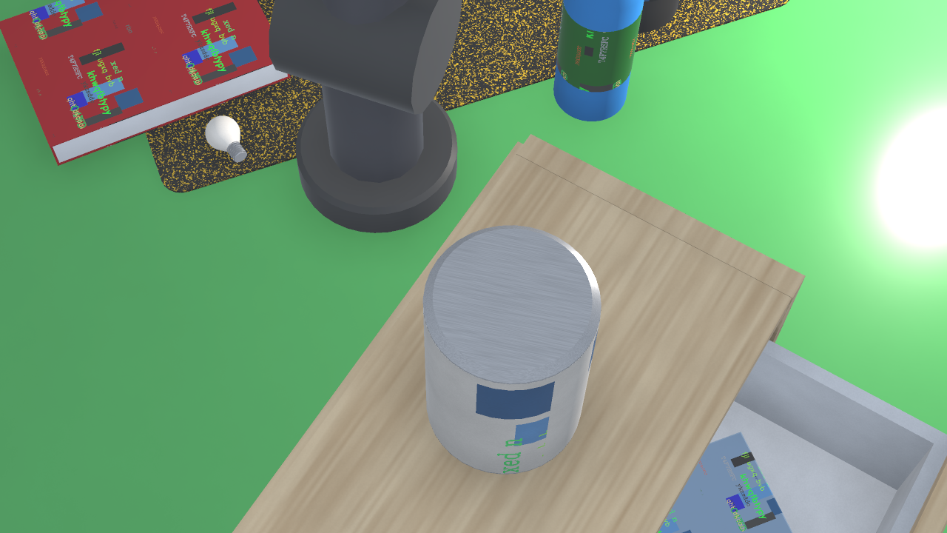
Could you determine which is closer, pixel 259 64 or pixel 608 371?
pixel 608 371

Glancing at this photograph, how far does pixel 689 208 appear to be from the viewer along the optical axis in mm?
1117

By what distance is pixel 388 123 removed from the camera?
3.337ft

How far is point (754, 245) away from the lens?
1.101m

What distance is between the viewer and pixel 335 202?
3.521 ft

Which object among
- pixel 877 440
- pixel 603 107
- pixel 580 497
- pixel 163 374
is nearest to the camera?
pixel 580 497

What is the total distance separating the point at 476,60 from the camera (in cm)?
118.1

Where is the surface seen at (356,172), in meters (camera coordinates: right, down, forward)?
(-0.088, -0.071, 1.071)

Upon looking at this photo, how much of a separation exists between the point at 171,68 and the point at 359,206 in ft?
0.673

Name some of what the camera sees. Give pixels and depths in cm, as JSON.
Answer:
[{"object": "bulb", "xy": [226, 137], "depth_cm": 111.3}]

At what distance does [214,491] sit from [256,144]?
290 millimetres

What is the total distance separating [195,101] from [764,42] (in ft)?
1.554

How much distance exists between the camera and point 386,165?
106.2 centimetres

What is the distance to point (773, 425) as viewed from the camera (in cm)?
78.8

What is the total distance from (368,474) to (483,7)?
0.631m

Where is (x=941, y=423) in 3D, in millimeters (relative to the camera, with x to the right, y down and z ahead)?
(339, 113, 1031)

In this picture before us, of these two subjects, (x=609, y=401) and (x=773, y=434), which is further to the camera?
(x=773, y=434)

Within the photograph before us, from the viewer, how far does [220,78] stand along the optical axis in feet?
3.724
